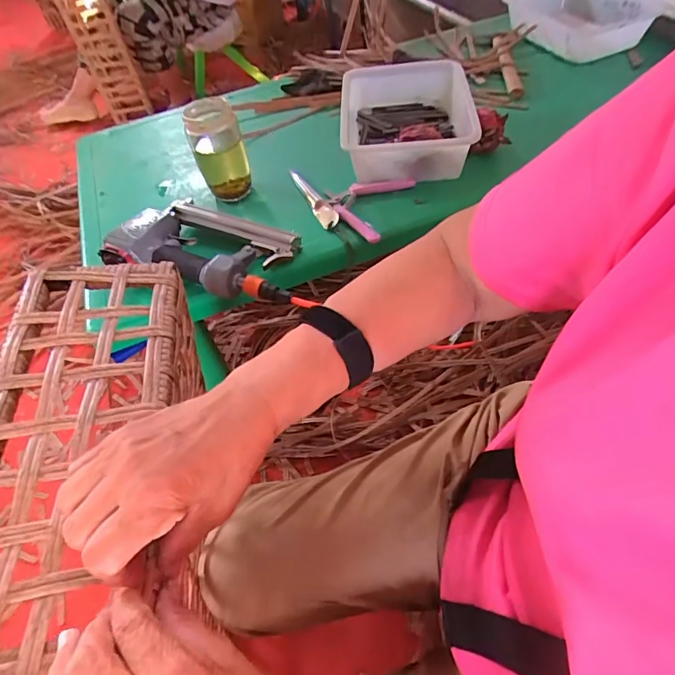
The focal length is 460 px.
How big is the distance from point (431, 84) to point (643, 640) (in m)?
0.960

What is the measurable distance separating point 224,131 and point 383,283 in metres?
0.487

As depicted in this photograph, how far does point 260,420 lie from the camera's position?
0.940 feet

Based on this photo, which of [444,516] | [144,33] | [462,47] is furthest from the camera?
[144,33]

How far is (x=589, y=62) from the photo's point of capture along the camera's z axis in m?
0.983

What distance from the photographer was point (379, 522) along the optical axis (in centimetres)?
41.4

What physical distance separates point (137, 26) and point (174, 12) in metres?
0.212

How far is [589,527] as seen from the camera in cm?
24.2

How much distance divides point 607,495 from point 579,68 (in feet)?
3.456

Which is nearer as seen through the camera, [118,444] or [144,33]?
[118,444]

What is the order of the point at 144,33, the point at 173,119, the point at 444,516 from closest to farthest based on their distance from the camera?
the point at 444,516 → the point at 173,119 → the point at 144,33

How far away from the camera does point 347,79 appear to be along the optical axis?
0.874 m

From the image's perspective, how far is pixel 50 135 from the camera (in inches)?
80.81

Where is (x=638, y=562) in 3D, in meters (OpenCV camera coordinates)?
(0.141, 0.105, 0.214)

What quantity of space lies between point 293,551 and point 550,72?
1.051 meters

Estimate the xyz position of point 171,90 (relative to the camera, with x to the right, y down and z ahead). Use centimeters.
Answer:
(-80.3, -119.9, 221.5)

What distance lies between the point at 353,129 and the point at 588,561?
2.902 ft

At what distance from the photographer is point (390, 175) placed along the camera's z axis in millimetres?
736

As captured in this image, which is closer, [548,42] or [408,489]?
[408,489]

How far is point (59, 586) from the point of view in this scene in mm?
268

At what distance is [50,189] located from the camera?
5.764 ft

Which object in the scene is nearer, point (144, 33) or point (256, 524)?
point (256, 524)

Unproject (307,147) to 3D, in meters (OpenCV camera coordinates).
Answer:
(-0.065, -0.410, 0.985)
